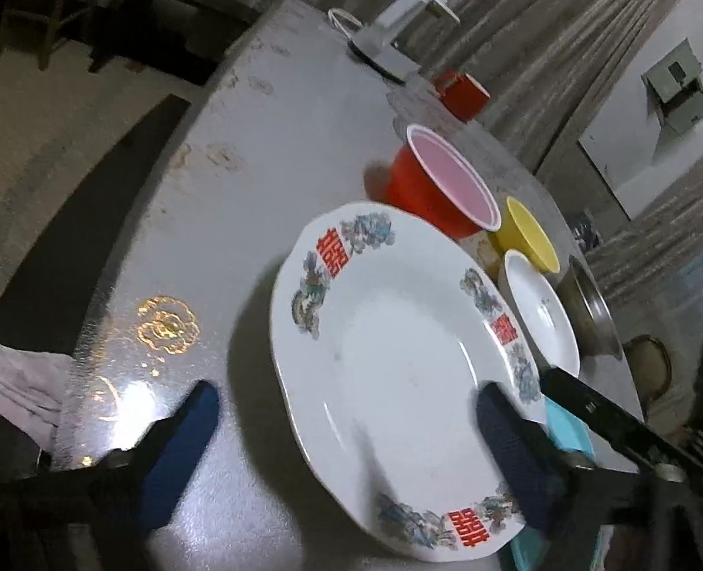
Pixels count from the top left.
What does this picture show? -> A robot gripper's dark fingers reach around tableware on a shiny grey table, with colorful bowls and a red mug further back.
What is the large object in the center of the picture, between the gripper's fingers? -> a white decorated plate
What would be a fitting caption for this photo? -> A gripper closes in on tableware set out on a glossy table.
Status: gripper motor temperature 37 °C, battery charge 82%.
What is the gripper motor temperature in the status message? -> 37 °C
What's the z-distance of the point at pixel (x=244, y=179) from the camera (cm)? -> 20.9
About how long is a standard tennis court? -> A standard tennis court is about 23.8 meters (78 feet) long.
